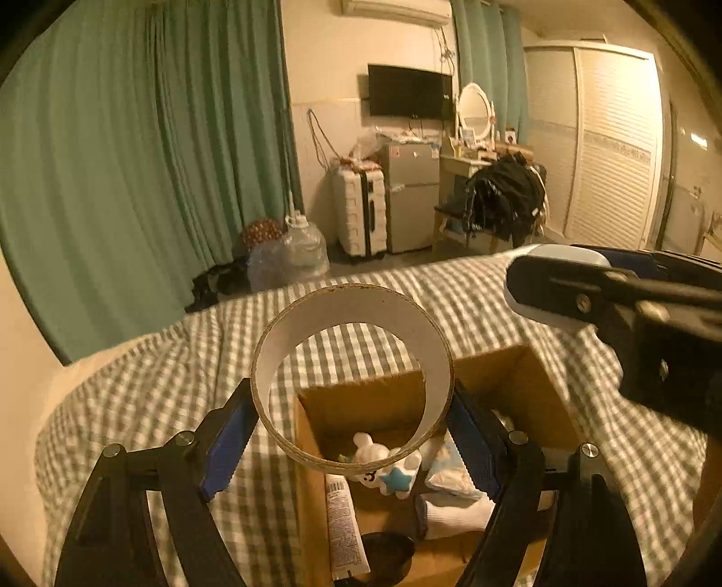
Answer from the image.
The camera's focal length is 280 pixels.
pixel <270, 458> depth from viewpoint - 24.4 cm.
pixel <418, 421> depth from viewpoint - 27.0 cm.
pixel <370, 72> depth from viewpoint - 145.7 cm.
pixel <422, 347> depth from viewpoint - 12.9 cm.
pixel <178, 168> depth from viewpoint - 148.9 cm.
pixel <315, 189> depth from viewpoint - 195.4 cm.
